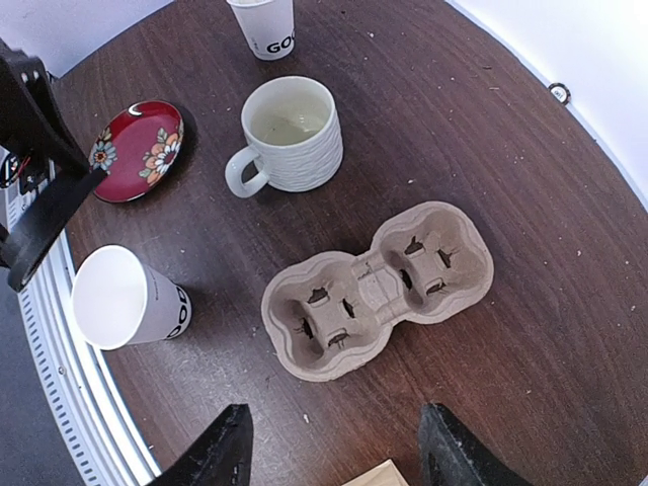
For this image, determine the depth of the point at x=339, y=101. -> 41.0 centimetres
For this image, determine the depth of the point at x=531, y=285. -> 32.9 centimetres
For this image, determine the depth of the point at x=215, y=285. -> 35.0 centimetres
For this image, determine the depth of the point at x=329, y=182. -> 37.7 centimetres
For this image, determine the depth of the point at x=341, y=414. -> 30.5 centimetres
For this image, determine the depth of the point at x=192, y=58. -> 45.7 centimetres
